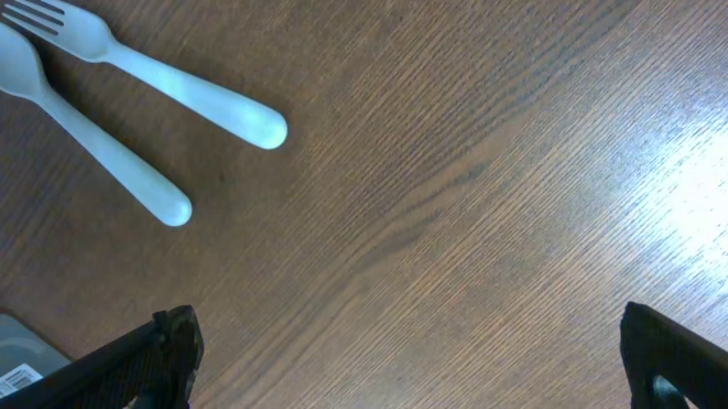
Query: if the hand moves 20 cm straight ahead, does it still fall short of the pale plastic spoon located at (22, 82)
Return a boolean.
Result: False
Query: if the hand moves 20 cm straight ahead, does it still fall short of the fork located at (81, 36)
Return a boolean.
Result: False
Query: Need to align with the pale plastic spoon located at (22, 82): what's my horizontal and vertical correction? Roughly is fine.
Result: Left: 21 cm and up: 2 cm.
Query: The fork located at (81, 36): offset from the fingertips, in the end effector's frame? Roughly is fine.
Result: Left: 17 cm, up: 5 cm and forward: 16 cm.
